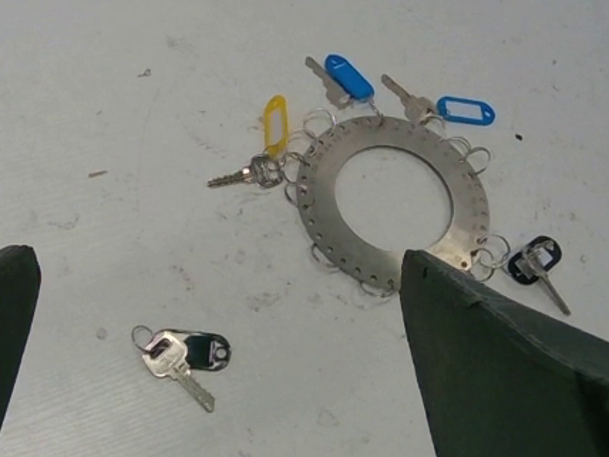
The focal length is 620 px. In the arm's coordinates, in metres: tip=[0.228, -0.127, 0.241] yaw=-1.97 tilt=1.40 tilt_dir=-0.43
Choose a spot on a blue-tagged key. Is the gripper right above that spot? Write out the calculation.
Blue-tagged key: at (345, 74)
Going straight down, the gripper lands at: (171, 418)
Gap right in the image ≈ 0.120 m
Gap up in the image ≈ 0.259 m
Image right, in the arm's axes = (cos(yaw), sin(yaw)) = (cos(-1.97), sin(-1.97)) = (-0.389, -0.921)
Image up, in the arm's axes = (-sin(yaw), cos(yaw)) = (0.921, -0.389)
Move = gap right × image right + gap up × image up = 0.120 × (-0.389, -0.921) + 0.259 × (0.921, -0.389) = (0.192, -0.211) m
Target = tip + move = (0.228, -0.127) + (0.192, -0.211) = (0.420, -0.338) m
Length of the move = √(0.192² + (-0.211)²) = 0.285 m
Lined up (within 0.02 m)? 0.285 ≥ 0.02, so no
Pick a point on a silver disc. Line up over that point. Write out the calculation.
Silver disc: at (360, 133)
Going straight down, the gripper lands at: (171, 418)
Gap right in the image ≈ 0.128 m
Gap up in the image ≈ 0.206 m
Image right, in the arm's axes = (cos(yaw), sin(yaw)) = (cos(-1.97), sin(-1.97)) = (-0.389, -0.921)
Image up, in the arm's axes = (-sin(yaw), cos(yaw)) = (0.921, -0.389)
Move = gap right × image right + gap up × image up = 0.128 × (-0.389, -0.921) + 0.206 × (0.921, -0.389) = (0.140, -0.198) m
Target = tip + move = (0.228, -0.127) + (0.140, -0.198) = (0.368, -0.325) m
Length of the move = √(0.140² + (-0.198)²) = 0.242 m
Lined up before the move (within 0.02 m)? 0.242 ≥ 0.02, so no
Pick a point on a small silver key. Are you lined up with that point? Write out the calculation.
Small silver key: at (164, 356)
Going straight down, the gripper lands at: (171, 418)
Gap right in the image ≈ -0.006 m
Gap up in the image ≈ 0.033 m
Image right, in the arm's axes = (cos(yaw), sin(yaw)) = (cos(-1.97), sin(-1.97)) = (-0.389, -0.921)
Image up, in the arm's axes = (-sin(yaw), cos(yaw)) = (0.921, -0.389)
Move = gap right × image right + gap up × image up = -0.006 × (-0.389, -0.921) + 0.033 × (0.921, -0.389) = (0.033, -0.007) m
Target = tip + move = (0.228, -0.127) + (0.033, -0.007) = (0.261, -0.134) m
Length of the move = √(0.033² + (-0.007)²) = 0.034 m
Lined up (within 0.02 m)? 0.034 ≥ 0.02, so no
